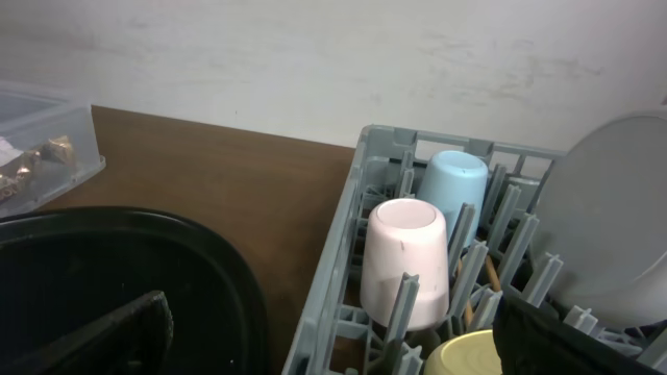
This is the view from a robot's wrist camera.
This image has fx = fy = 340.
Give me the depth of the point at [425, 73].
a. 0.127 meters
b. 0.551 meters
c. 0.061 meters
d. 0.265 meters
b
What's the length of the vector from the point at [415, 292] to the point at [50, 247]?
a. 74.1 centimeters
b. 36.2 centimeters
b
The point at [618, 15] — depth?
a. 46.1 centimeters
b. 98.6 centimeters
a
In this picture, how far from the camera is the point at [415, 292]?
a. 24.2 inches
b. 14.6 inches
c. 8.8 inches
c
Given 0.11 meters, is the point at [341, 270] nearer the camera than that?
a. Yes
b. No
b
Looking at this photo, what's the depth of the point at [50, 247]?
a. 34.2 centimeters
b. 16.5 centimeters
a
